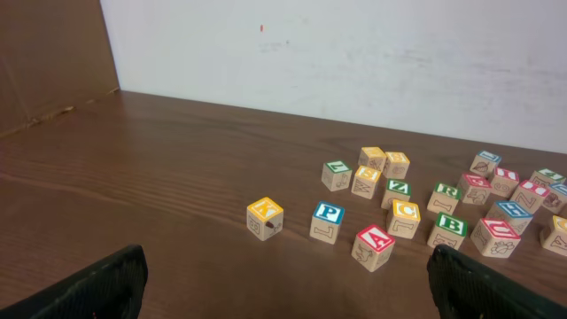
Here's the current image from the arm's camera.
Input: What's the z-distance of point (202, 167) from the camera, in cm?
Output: Around 43.3cm
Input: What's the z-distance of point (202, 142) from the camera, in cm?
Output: Around 50.1cm
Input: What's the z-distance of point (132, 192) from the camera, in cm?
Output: Around 37.2cm
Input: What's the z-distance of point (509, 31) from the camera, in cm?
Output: Around 47.9cm
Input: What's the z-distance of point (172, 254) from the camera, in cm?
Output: Around 29.4cm
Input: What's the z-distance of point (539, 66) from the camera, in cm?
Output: Around 49.4cm
